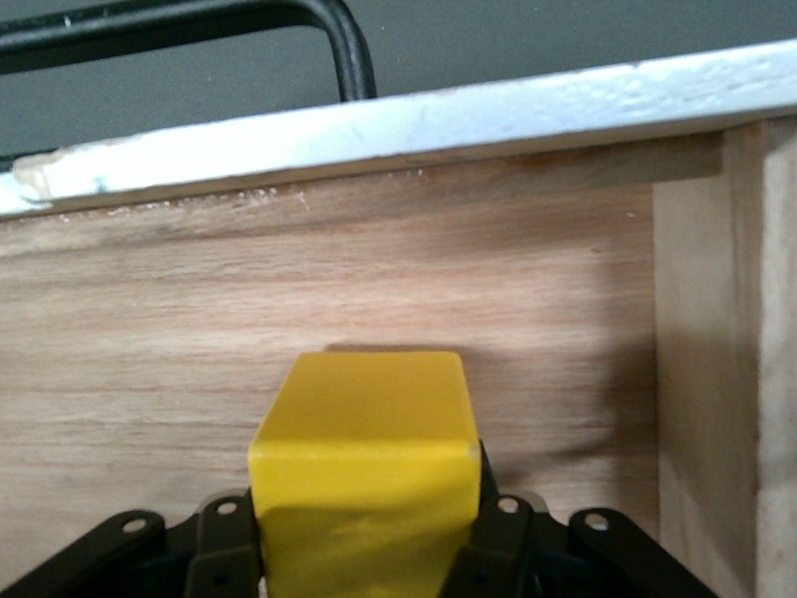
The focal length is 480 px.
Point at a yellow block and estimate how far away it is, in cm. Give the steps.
Pixel: (366, 461)
Edges: (250, 474), (478, 474)
Size in the image = 478 − 250 = 228 px
Physical size ≈ 4.7 cm
Distance from the camera = focal length × physical size / size in the image = 480 × 4.7 / 228 = 9.9 cm
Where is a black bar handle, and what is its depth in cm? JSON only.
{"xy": [140, 25], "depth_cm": 10.5}
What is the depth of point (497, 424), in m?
0.15
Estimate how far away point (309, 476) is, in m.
0.10
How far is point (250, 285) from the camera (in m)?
0.15
